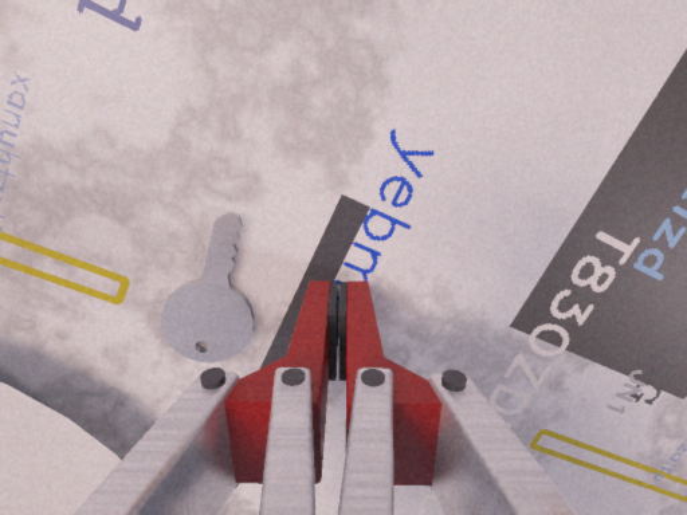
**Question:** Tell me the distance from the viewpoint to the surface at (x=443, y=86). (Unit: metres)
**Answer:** about 0.111 m

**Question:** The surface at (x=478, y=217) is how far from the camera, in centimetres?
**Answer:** about 12.4 cm

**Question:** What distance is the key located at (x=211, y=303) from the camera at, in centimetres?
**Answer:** about 12.1 cm

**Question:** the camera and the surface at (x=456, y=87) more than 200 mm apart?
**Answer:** no

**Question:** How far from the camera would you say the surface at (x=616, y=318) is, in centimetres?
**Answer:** about 14.0 cm

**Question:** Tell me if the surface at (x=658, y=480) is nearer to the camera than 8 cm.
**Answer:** no

